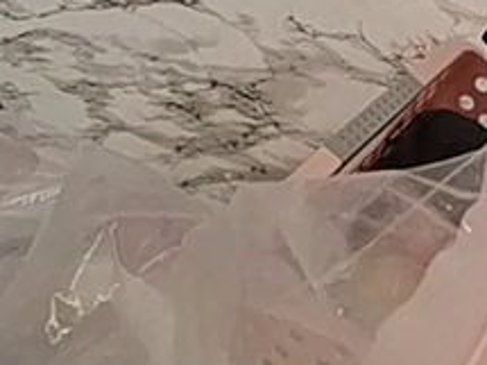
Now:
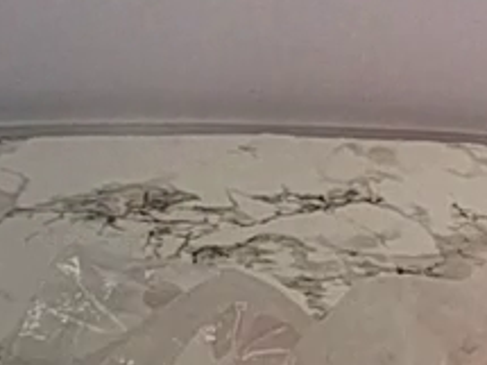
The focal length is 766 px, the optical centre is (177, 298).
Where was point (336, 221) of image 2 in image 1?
[136, 20]
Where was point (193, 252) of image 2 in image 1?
out of view
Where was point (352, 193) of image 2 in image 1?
out of view
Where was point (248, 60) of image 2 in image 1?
out of view
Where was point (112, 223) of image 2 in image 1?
out of view
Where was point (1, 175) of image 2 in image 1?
out of view
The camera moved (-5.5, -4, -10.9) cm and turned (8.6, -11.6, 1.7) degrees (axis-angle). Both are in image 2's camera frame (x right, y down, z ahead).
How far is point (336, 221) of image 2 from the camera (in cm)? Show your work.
Match in image 1: (136, 20)
Lens distortion: too large to triangulate
Estimated depth ~ 54.6 cm
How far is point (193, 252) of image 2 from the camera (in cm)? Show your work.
Match in image 1: out of view, so can't triangulate
Estimated depth ~ 51.5 cm
